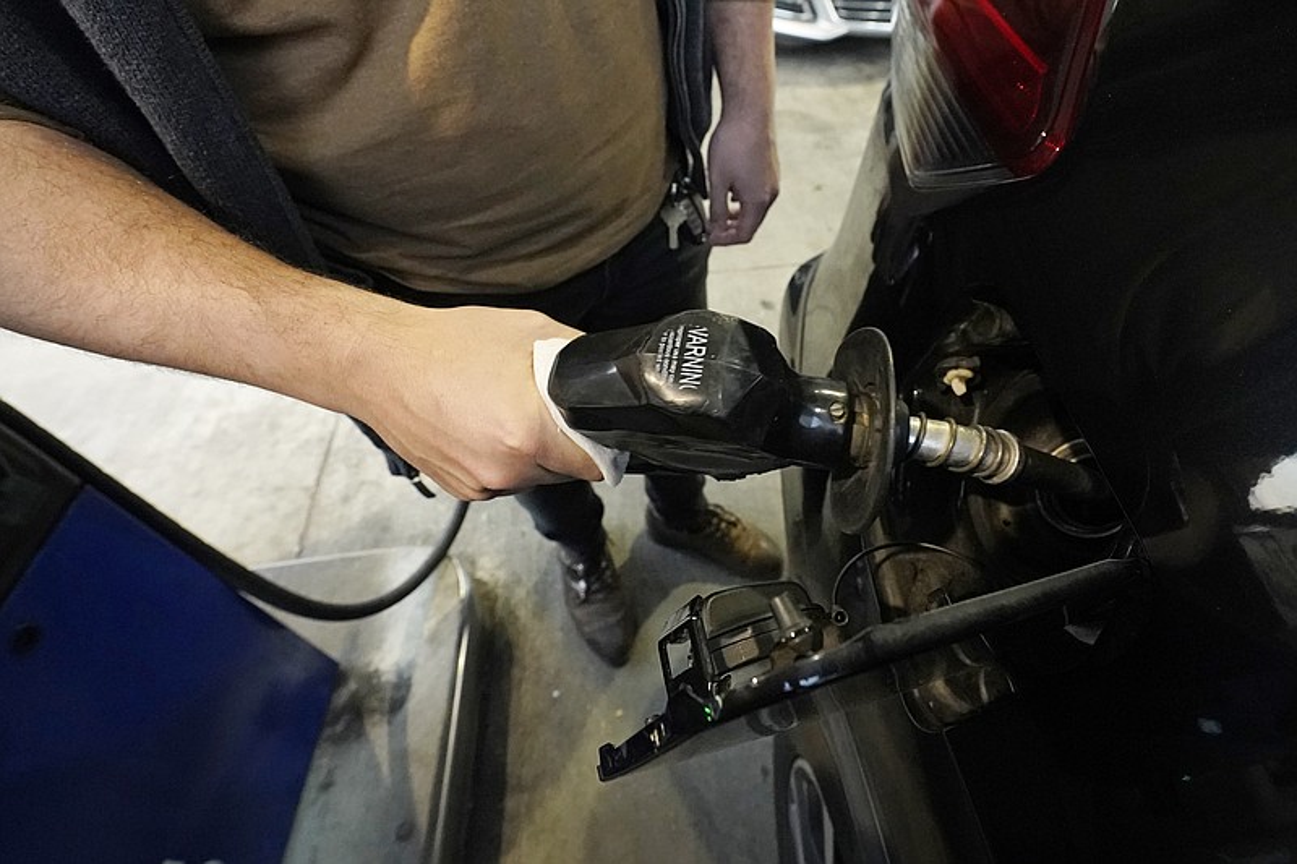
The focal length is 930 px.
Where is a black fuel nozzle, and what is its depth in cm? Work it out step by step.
Pixel: (779, 412)
Edges: (555, 368), (1104, 485)
Size in pixels = √((1104 − 555)² + (485 − 368)²) = 561 px
Physical size ≈ 33.0 cm
Depth = focal length × physical size ÷ size in pixels = 930 × 33.0 ÷ 561 = 54.7 cm
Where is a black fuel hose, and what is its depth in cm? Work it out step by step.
Pixel: (349, 608)
Edges: (235, 589), (449, 550)
Size in pixels = √((449 − 235)² + (589 − 550)²) = 218 px
Physical size ≈ 25.8 cm
Depth = focal length × physical size ÷ size in pixels = 930 × 25.8 ÷ 218 = 110.1 cm
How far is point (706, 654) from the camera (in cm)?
58.7
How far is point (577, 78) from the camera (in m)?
0.770
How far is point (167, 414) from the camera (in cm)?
172.2
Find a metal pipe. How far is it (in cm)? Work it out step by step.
Pixel: (999, 457)
Edges: (910, 433), (1109, 491)
Size in pixels = √((1109 − 910)² + (491 − 433)²) = 207 px
Physical size ≈ 12.4 cm
Depth = focal length × physical size ÷ size in pixels = 930 × 12.4 ÷ 207 = 55.7 cm
